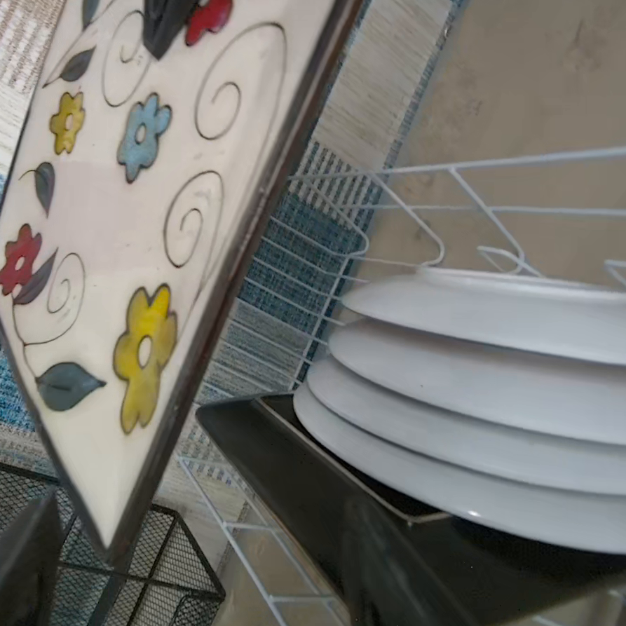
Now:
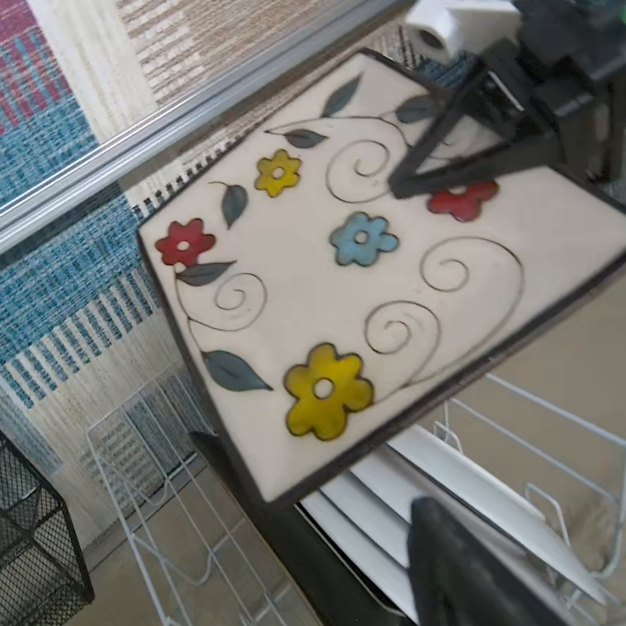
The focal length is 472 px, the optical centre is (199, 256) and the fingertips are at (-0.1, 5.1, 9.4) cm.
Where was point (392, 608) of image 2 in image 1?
[428, 514]
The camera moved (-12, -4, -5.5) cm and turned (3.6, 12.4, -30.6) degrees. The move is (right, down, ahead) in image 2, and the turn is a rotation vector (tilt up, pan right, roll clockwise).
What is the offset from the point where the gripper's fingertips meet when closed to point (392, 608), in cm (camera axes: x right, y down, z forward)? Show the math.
In image 1: (428, 514)
Lens distortion: small
Corrected for the turn = (428, 514) rotated by (-3.6, -12.4, 30.6) degrees = (158, 595)
Shift in x = 158 - 392 = -234 px
Pixels from centre = 158 - 199 = -41 px
Depth = (focal length * move right - pixels from centre * move ahead) / shift = (472 * (-12) - (-41) * (-5.5)) / (-234) = (-5664 - 225.5) / (-234) = -5889.5 / (-234) = 25.2 cm
Right of the camera: about 10.4 cm
Down from the camera: about 17.7 cm
From the fingertips = (right, down, depth) - fingertips = (10.4, 17.7, 25.2) - (-0.1, 5.1, 9.4) = (10.5, 12.6, 15.8) cm
Is that point where the fingertips would close? no
